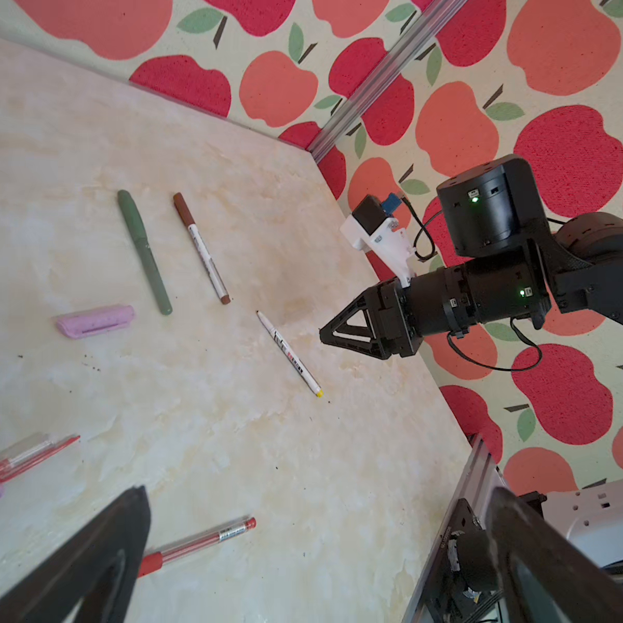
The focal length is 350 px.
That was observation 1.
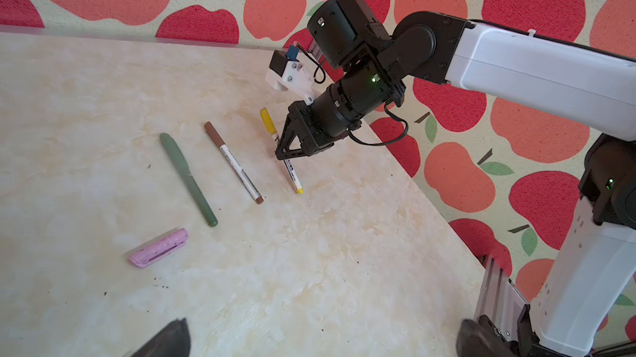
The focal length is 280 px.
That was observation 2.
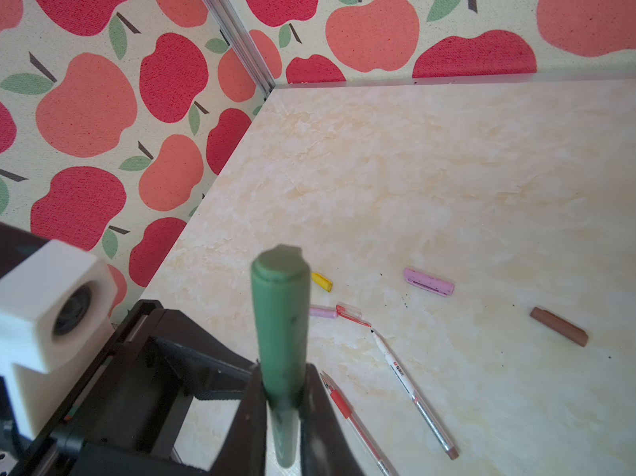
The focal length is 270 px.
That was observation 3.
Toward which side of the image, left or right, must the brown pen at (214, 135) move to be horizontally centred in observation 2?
Right

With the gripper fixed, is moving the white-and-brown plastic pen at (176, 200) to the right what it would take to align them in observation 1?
Yes

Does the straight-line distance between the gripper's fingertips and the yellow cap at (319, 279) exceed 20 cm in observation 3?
Yes

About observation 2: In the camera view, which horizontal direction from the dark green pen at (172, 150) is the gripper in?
Right

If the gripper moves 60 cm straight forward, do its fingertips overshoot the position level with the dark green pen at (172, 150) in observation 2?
Yes

